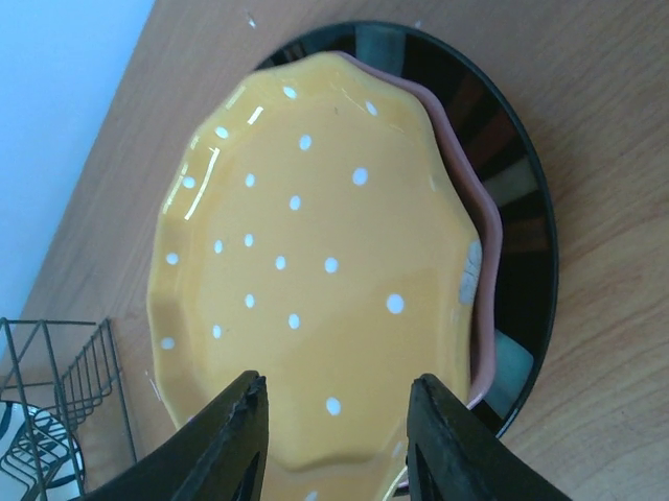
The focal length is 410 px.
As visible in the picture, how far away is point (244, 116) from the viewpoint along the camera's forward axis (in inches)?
8.19

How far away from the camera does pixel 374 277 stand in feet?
0.513

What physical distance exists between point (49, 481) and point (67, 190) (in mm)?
335

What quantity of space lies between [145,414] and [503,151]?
0.384m

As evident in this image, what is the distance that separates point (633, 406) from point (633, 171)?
82mm

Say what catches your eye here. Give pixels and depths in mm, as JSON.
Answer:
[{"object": "pink plate", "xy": [486, 271], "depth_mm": 125}]

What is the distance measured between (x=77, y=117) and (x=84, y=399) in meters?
0.313

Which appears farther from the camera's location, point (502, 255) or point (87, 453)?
point (87, 453)

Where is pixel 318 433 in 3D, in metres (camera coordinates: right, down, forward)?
(-0.007, 0.077, 0.170)

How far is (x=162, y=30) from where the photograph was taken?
34.6cm

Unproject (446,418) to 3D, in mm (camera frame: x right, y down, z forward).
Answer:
(19, 29, 70)

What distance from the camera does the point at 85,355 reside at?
18.70 inches

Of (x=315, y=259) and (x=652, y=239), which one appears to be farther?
(x=315, y=259)

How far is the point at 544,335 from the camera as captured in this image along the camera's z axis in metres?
0.135

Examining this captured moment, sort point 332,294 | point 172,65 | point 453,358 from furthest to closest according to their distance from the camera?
point 172,65 → point 332,294 → point 453,358

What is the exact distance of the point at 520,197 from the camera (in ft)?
0.462

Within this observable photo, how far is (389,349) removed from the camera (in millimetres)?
150

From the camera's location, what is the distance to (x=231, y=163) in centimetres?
22.1
